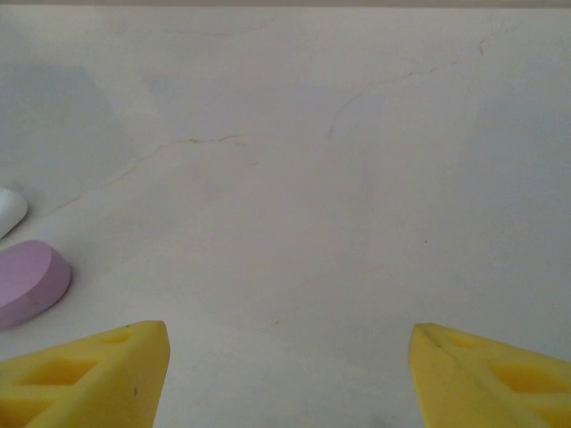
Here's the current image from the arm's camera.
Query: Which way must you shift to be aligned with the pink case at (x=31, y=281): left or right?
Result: Left
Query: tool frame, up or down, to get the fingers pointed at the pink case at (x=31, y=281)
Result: Down
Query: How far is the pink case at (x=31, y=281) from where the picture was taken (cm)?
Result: 18.7 centimeters
